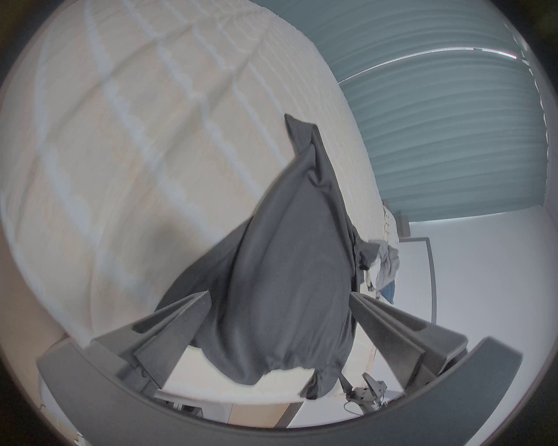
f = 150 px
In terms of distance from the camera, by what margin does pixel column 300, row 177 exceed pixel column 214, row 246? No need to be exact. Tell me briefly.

By about 99 mm.

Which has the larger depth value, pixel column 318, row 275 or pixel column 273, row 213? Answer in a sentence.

That would be pixel column 318, row 275.

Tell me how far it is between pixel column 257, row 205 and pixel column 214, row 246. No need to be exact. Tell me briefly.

Roughly 70 mm in a straight line.

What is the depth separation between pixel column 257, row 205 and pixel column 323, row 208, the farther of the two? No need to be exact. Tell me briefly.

Estimated 116 mm.

